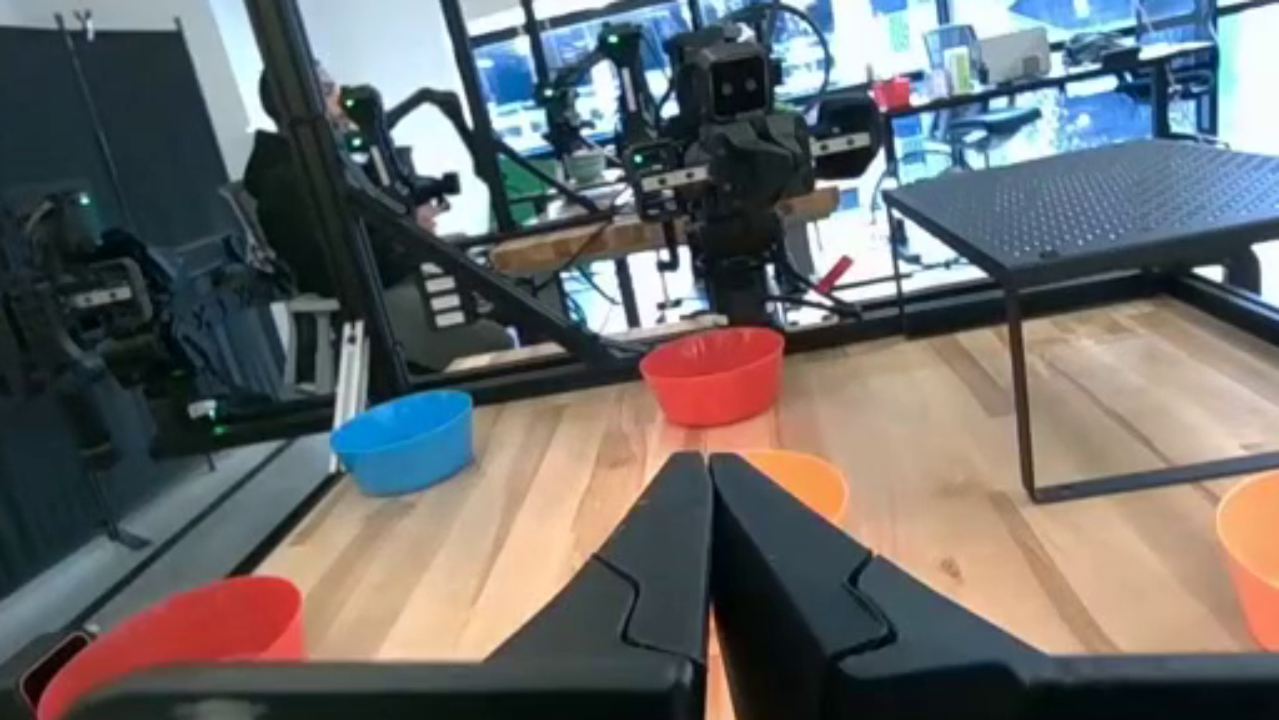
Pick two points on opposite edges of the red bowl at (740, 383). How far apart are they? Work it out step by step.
Actual size ≈ 10.2 cm
Edge pixels: (653, 388), (781, 367)
Apparent size = sqrt((781 - 653)^2 + (388 - 367)^2) = 130 px
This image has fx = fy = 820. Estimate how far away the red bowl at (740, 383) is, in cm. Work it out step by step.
Depth = focal length * actual size / apparent size = 820 * 10.2 / 130 = 64.3 cm
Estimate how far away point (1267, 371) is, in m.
0.532
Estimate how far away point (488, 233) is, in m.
1.980
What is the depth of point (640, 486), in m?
0.567
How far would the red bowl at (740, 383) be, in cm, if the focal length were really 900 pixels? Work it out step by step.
Depth = focal length * actual size / apparent size = 900 * 10.2 / 130 = 70.6 cm
